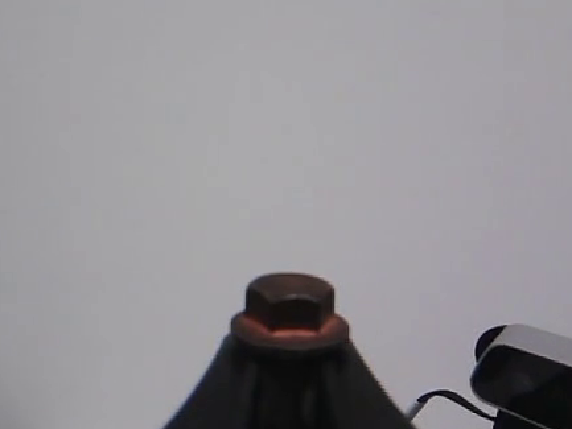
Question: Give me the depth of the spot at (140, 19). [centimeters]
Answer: 61.2 centimeters

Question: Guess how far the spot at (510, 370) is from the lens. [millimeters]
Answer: 213 millimeters

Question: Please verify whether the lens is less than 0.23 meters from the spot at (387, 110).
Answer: nope

